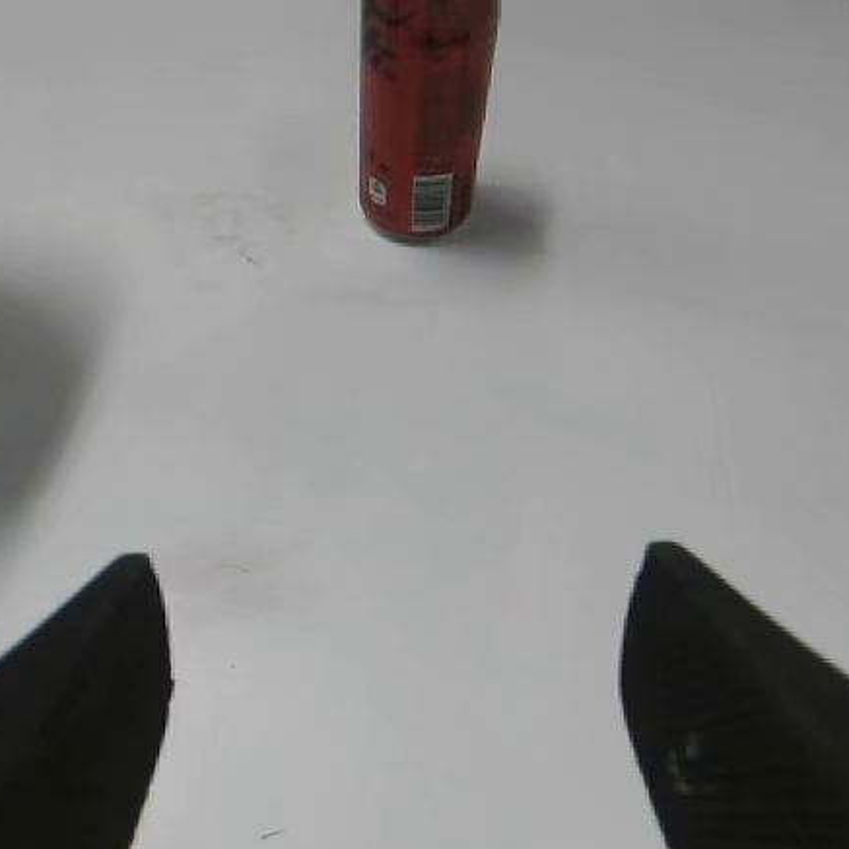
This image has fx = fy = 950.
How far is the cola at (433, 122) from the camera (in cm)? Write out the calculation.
Actual size ≈ 5.3 cm
Opposite edges: (360, 122), (484, 122)
Apparent size = 484 − 360 = 124 px
Depth = focal length × actual size ÷ apparent size = 950 × 5.3 ÷ 124 = 40.6 cm
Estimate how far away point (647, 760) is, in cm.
11.5
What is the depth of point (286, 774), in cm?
31.0
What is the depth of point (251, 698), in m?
0.324
